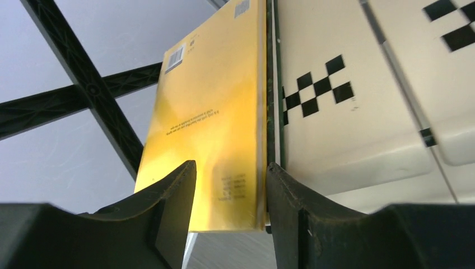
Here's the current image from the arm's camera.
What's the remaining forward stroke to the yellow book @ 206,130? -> ~4.6 centimetres
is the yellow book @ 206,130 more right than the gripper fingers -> Nope
